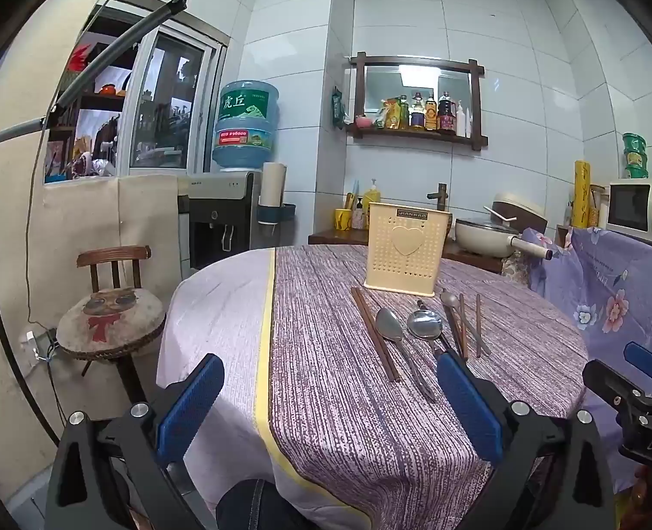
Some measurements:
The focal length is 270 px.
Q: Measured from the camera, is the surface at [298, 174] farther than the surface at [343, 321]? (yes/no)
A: yes
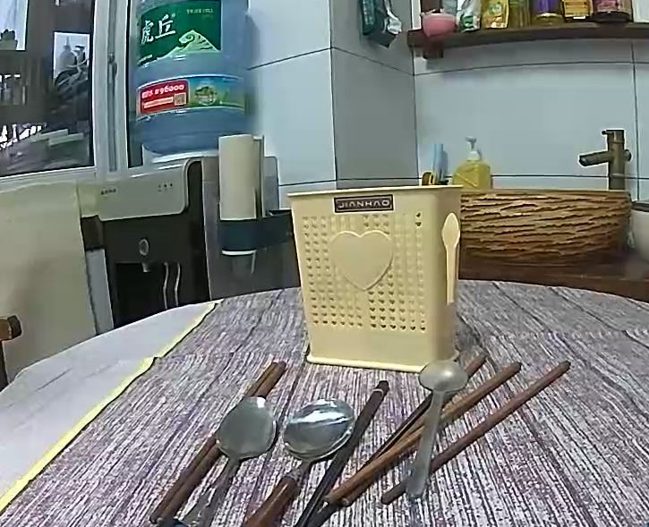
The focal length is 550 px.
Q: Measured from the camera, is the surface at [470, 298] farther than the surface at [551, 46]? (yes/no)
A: no
